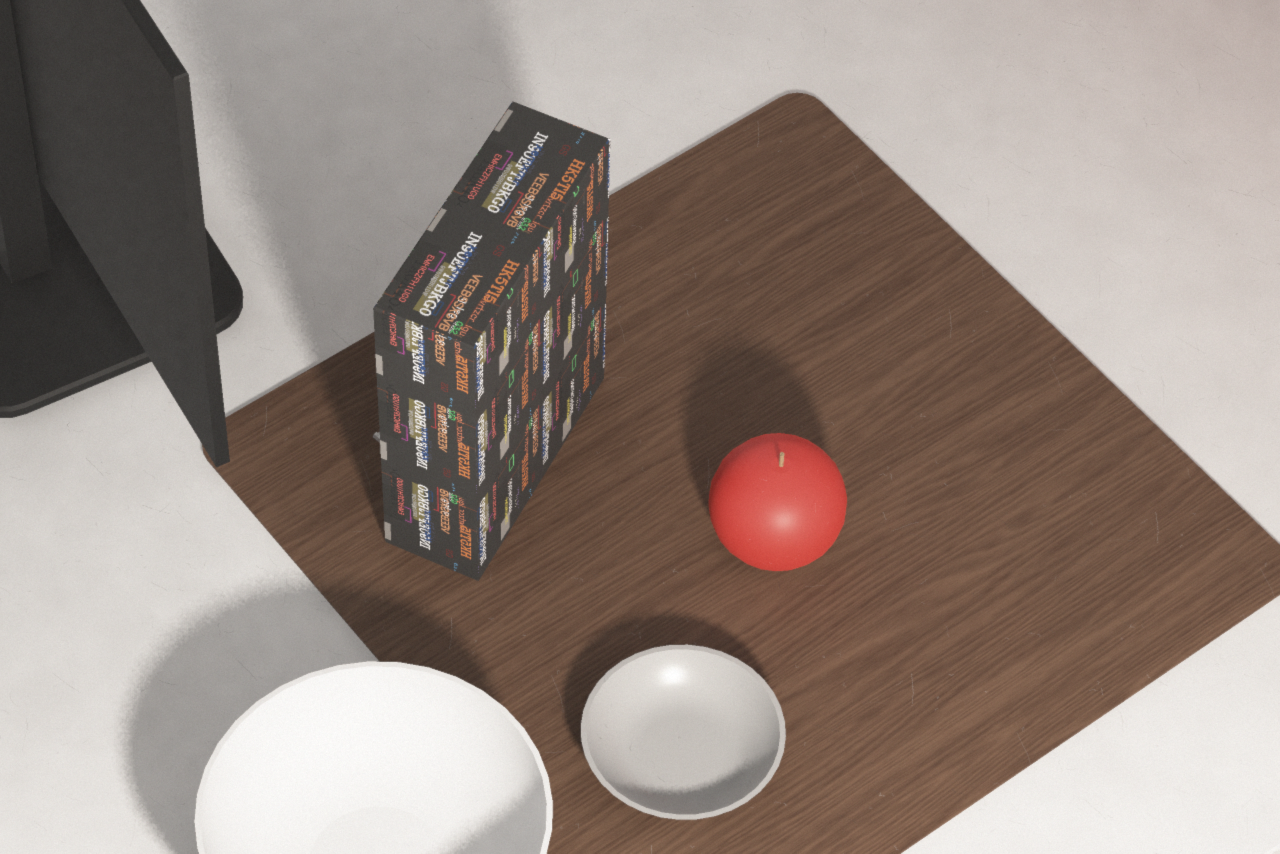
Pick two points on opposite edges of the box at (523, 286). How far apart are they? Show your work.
True size ≈ 23.7 cm
Endpoints: (384, 512), (609, 147)
Size in pixels = √((609 − 384)² + (512 − 147)²) = 429 px
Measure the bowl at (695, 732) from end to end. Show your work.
True size ≈ 10.7 cm
Endpoints: (581, 732), (785, 732)
Size in pixels = 785 − 581 = 204 px
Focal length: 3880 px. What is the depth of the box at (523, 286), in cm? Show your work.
Depth = focal length × true size ÷ size in pixels = 3880 × 23.7 ÷ 429 = 214.3 cm
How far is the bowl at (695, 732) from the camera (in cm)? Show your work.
Depth = focal length × true size ÷ size in pixels = 3880 × 10.7 ÷ 204 = 203.5 cm
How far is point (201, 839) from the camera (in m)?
1.95
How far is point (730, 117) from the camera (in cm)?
231.8
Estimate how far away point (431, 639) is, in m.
2.09
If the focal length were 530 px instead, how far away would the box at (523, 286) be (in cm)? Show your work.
Depth = focal length × true size ÷ size in pixels = 530 × 23.7 ÷ 429 = 29.3 cm
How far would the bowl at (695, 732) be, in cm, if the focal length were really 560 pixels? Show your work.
Depth = focal length × true size ÷ size in pixels = 560 × 10.7 ÷ 204 = 29.4 cm
